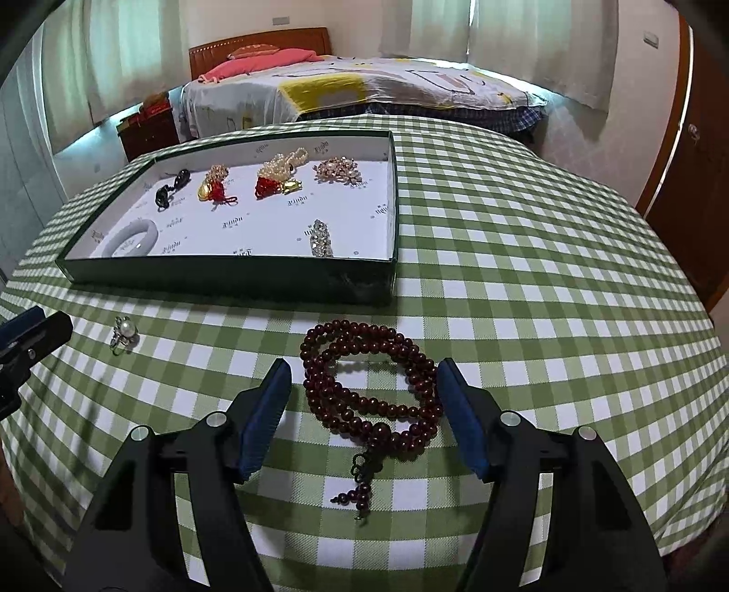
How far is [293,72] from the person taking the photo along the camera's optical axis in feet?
2.215

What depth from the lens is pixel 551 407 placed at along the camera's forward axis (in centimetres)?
11.4

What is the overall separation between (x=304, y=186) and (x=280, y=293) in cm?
13.8

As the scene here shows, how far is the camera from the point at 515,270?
17.9cm

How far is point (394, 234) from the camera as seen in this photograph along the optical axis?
0.145 m

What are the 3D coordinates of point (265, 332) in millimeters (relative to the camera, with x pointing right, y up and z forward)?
(-54, -21, 146)

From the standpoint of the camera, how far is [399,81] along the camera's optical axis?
600 millimetres

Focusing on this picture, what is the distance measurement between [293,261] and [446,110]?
2.928ft

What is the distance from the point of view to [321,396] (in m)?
0.120

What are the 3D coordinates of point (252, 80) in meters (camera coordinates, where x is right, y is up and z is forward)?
(-0.312, 0.589, 0.564)

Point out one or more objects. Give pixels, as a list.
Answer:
- dark red bead bracelet (369, 387)
- pearl ring (124, 335)

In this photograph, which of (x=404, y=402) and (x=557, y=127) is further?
(x=557, y=127)

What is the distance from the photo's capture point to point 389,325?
0.490ft

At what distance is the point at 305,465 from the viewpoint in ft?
0.334

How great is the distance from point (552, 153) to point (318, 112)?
4.610 feet

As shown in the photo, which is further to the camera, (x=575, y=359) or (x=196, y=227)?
(x=196, y=227)

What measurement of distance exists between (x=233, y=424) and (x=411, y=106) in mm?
841
